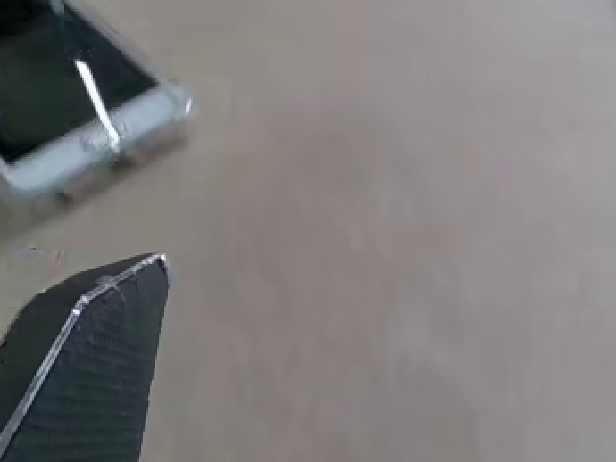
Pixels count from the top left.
**what is distance of point (x=484, y=159) to the camera**
19.6 centimeters.

**I need the actual distance from point (x=484, y=159) to point (x=395, y=364), not the on-screen one.**
6.9 centimeters.

**Please determine how far apart point (x=329, y=434) and point (x=281, y=138) are.**
9.4 centimeters.

